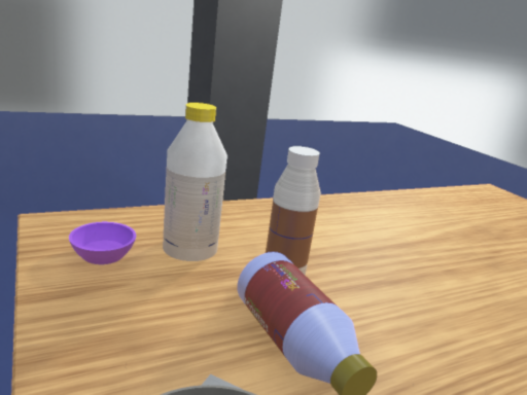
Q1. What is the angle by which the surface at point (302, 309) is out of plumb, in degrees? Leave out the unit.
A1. 61

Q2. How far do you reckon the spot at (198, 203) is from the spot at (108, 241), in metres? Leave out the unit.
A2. 0.114

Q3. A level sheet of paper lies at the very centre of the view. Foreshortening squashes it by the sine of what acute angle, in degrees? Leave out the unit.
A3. 21

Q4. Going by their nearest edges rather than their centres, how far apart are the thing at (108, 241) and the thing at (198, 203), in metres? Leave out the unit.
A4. 0.029

